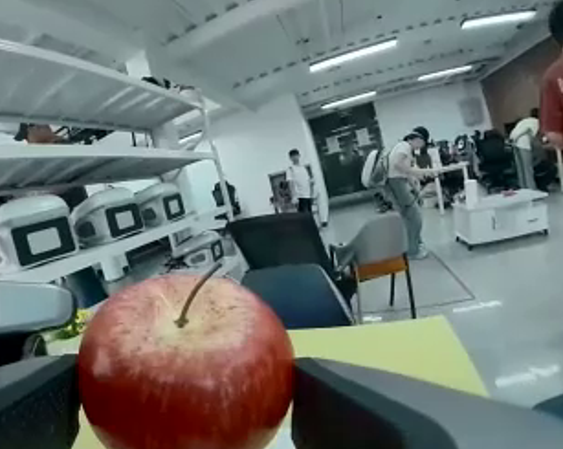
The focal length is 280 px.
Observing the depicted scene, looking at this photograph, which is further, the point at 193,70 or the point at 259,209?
the point at 259,209

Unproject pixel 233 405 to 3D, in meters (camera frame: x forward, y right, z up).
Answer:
(0.067, -0.010, -0.049)

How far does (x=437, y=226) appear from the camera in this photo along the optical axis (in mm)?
4054

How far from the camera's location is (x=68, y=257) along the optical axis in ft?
2.699

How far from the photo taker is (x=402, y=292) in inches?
94.64

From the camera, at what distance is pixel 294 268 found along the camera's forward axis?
3.276 feet

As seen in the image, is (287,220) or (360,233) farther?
(360,233)

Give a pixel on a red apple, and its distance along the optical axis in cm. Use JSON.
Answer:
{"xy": [186, 376], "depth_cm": 6.3}

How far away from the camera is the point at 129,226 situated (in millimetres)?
1203

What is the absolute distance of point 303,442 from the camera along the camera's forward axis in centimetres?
8.1

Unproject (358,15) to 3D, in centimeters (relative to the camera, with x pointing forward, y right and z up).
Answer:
(318.7, 114.8, 259.1)

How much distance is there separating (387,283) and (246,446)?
2.786 m

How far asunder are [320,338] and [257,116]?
17.690ft

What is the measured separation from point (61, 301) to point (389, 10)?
14.507 ft

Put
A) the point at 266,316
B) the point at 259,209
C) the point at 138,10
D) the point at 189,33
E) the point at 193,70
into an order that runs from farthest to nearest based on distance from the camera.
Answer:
the point at 259,209 → the point at 193,70 → the point at 189,33 → the point at 138,10 → the point at 266,316

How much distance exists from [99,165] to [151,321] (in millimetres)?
1491

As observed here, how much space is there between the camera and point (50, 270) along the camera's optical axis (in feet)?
2.201

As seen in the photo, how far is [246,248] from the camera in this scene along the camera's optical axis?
4.802 feet
